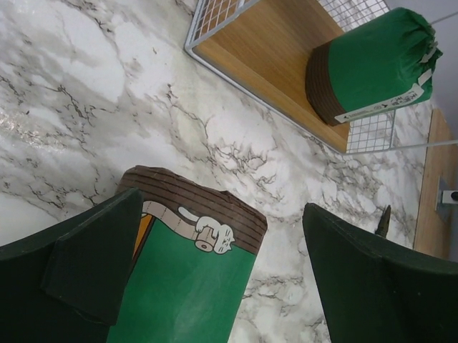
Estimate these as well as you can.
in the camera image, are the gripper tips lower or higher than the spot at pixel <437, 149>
Lower.
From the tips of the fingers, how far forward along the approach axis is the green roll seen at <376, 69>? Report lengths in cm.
21.1 centimeters.
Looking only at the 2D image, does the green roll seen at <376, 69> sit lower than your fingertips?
No.
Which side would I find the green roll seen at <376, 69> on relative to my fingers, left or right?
Right.
